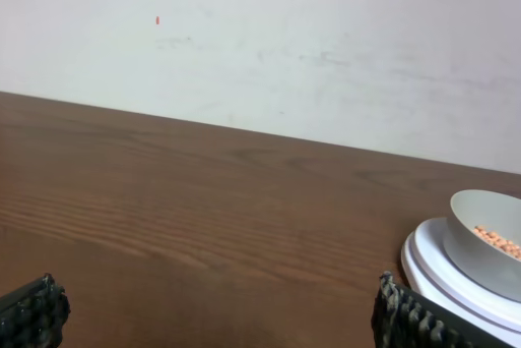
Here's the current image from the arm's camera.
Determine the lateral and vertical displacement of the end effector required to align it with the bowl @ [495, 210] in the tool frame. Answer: 28.1 cm to the right, 10.1 cm down
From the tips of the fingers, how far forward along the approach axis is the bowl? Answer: Roughly 22.0 cm
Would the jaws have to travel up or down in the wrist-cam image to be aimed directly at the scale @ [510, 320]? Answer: Down
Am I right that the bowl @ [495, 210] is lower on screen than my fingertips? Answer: No
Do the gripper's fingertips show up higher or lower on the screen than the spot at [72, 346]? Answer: Higher
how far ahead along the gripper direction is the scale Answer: Roughly 12.2 cm
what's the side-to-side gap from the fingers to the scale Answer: 23.7 cm to the right
